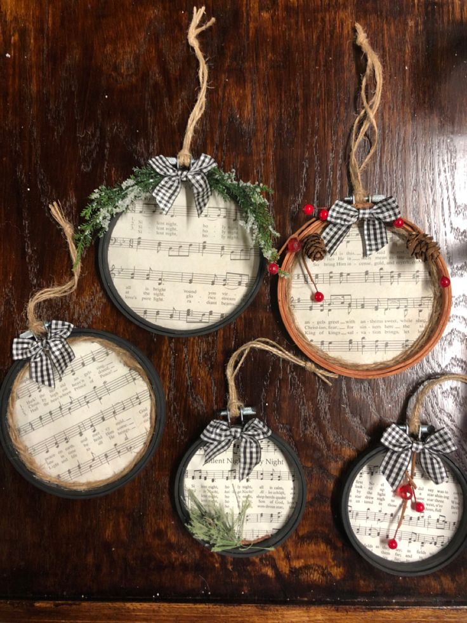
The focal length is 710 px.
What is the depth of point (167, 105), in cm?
46.2
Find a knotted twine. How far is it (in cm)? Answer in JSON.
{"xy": [365, 114], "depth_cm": 45.8}
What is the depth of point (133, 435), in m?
0.457
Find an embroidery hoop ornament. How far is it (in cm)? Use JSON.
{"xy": [397, 227], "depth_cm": 44.1}
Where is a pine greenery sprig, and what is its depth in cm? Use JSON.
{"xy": [149, 182], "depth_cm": 44.5}
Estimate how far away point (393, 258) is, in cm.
45.1
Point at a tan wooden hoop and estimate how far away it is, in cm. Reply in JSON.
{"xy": [343, 367], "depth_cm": 45.0}
